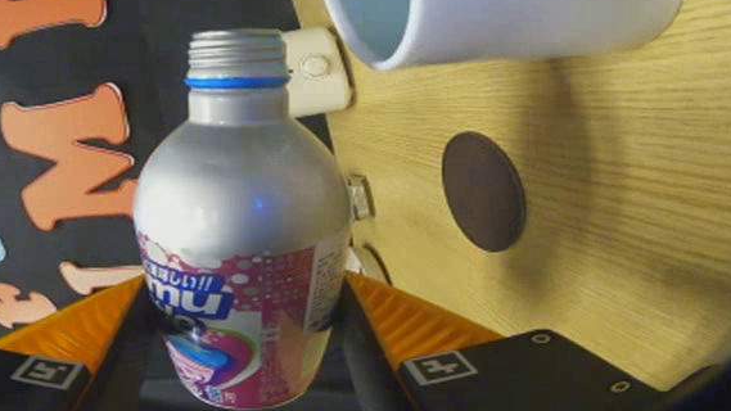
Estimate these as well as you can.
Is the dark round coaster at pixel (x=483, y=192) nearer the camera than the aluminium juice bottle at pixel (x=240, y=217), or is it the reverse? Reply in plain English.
The aluminium juice bottle is nearer the lens.
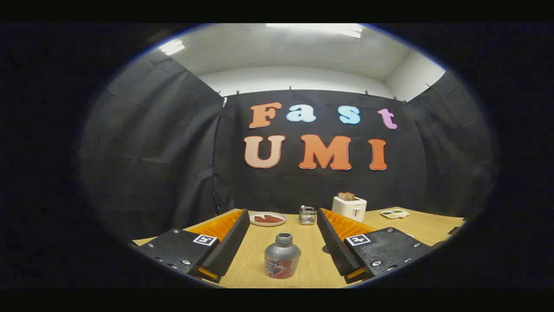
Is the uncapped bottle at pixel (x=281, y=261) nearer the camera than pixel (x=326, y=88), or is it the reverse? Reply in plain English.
The uncapped bottle at pixel (x=281, y=261) is nearer the lens.
